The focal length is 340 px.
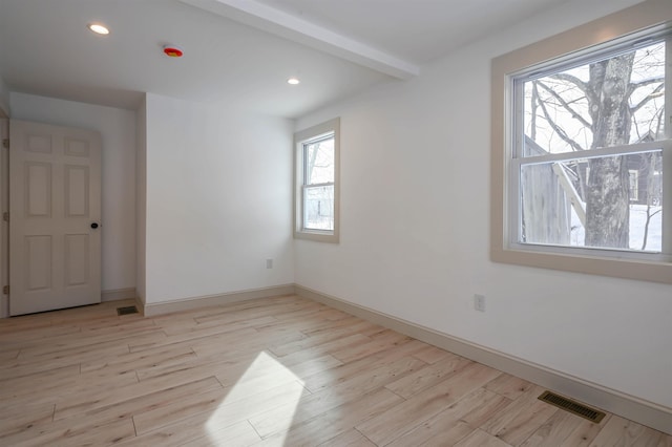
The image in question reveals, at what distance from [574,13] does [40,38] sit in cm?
377

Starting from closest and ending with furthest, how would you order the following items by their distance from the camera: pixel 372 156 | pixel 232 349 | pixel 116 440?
1. pixel 116 440
2. pixel 232 349
3. pixel 372 156

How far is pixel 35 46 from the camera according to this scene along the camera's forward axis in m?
2.69

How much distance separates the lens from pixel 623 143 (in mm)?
2004

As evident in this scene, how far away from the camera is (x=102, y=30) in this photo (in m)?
2.46

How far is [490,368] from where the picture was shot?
2500 millimetres

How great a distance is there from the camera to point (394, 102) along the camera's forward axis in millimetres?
3309

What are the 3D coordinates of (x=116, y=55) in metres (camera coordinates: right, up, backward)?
(-1.85, 1.42, -2.83)

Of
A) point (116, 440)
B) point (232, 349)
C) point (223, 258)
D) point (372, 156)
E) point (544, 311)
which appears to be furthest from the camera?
point (223, 258)

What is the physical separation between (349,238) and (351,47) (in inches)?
79.0

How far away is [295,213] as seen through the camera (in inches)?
190

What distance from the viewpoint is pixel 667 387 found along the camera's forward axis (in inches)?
70.2

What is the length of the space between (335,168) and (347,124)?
530 millimetres

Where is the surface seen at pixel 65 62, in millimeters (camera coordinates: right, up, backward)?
(-2385, 1422, -2965)

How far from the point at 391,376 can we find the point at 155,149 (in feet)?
11.2

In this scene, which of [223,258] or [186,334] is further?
[223,258]

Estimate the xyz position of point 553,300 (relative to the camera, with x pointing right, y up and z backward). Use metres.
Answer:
(1.43, -0.51, -2.21)

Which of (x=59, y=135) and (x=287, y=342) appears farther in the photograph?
(x=59, y=135)

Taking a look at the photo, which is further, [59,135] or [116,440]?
[59,135]

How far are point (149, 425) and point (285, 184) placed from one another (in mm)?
3394

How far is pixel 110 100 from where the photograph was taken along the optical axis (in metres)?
3.98

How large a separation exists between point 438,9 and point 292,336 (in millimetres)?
2873

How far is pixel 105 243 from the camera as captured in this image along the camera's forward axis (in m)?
4.27
